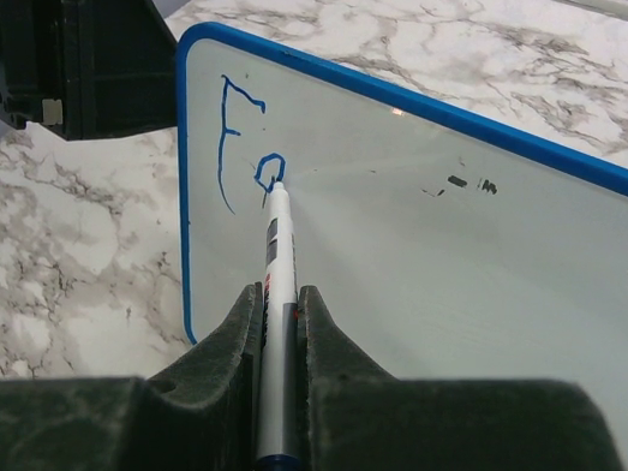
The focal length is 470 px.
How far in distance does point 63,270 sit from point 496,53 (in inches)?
18.04

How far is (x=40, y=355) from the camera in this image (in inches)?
13.40

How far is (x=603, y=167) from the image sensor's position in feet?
0.427

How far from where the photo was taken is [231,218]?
23.3 centimetres

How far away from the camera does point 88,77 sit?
170 millimetres

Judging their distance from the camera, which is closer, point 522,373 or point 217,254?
point 522,373

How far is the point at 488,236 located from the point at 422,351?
70 millimetres

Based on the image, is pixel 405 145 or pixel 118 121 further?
pixel 118 121

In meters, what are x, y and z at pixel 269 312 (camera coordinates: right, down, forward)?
(-0.012, 0.022, 0.131)

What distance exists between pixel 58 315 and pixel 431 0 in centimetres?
50.4

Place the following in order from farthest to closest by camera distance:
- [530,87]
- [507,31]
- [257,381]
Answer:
[507,31]
[530,87]
[257,381]

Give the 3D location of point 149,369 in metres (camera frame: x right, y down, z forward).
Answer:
(-0.116, 0.095, 0.329)

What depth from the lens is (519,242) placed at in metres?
0.155

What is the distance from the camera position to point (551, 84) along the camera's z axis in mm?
451

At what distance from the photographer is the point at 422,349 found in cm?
20.7

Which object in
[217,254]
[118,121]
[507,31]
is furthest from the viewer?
[507,31]

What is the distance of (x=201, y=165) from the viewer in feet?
0.743

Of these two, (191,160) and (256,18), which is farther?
(256,18)

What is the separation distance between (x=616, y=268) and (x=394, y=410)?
0.137 m

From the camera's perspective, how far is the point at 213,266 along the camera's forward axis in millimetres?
262

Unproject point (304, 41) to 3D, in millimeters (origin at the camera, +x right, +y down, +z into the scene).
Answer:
(-11, -213, 516)

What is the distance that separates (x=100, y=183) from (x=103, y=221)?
4.6cm

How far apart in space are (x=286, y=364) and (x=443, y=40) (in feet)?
1.566
